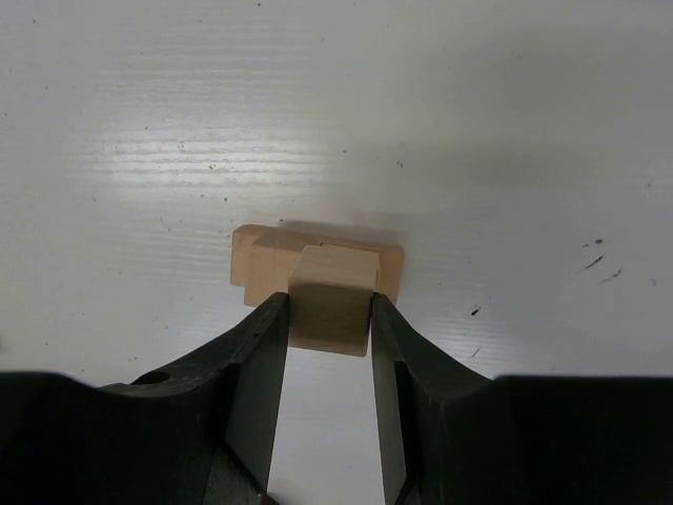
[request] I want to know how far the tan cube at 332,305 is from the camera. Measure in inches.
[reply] Maybe 5.7 in.
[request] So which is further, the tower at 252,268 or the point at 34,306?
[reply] The point at 34,306 lies farther out.
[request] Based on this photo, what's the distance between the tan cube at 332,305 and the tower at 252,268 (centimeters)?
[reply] I get 5.9 cm.
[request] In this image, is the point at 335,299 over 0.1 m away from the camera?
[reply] yes
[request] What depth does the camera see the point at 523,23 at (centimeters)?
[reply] 19.2 cm or so.
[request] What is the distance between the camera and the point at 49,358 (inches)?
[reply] I'd say 10.0 in.
